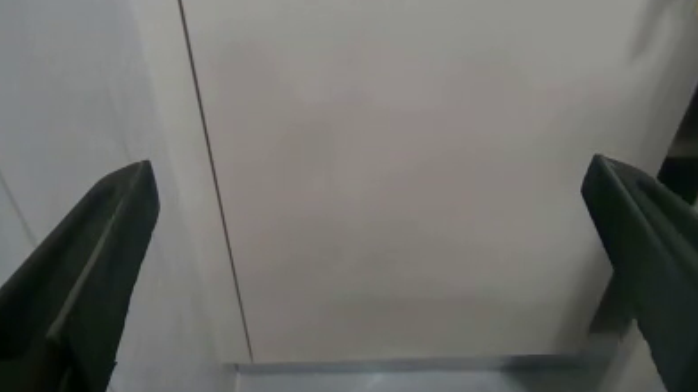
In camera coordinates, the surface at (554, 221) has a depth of 22.8 inches.
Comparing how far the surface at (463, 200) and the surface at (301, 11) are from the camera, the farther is the surface at (463, 200).
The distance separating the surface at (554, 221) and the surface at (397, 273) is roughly 6.7 inches.
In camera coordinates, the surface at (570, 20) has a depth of 17.1 inches.
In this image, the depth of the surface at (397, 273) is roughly 24.7 inches.
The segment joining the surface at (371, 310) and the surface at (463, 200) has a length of 7.2 inches.
